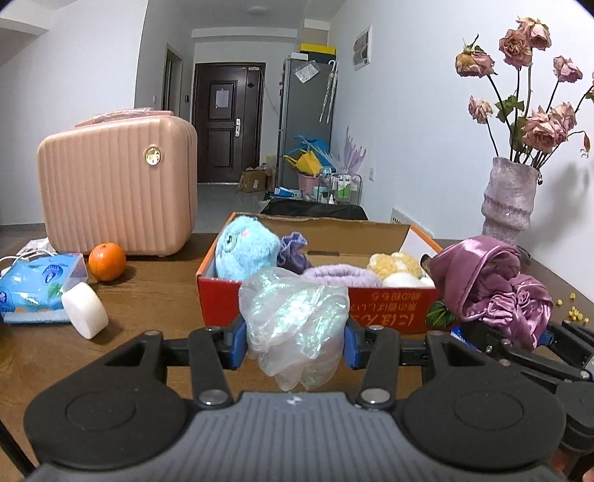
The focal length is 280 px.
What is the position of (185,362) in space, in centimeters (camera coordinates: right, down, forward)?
(-4.3, 4.5, 9.6)

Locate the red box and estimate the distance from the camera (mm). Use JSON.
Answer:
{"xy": [390, 307], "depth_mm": 287}

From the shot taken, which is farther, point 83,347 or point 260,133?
point 260,133

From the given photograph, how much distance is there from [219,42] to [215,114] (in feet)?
4.224

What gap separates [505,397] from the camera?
0.047 metres

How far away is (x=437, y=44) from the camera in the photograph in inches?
36.13

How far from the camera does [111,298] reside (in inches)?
12.63

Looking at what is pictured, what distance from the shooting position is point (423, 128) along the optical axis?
1181 millimetres

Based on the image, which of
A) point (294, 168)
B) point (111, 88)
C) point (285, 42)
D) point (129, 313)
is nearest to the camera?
point (129, 313)

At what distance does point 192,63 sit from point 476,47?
15.386ft

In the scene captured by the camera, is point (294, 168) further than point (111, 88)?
Yes

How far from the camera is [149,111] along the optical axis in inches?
15.77

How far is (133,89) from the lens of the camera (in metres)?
1.927

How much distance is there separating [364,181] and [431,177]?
0.838 metres

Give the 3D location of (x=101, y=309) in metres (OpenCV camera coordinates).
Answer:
(-0.211, 0.067, 0.243)

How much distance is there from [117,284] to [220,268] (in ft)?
0.634

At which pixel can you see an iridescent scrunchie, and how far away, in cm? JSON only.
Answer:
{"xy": [293, 315], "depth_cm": 12.5}

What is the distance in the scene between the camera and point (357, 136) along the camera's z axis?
2.074 meters

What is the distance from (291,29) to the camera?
11.032ft
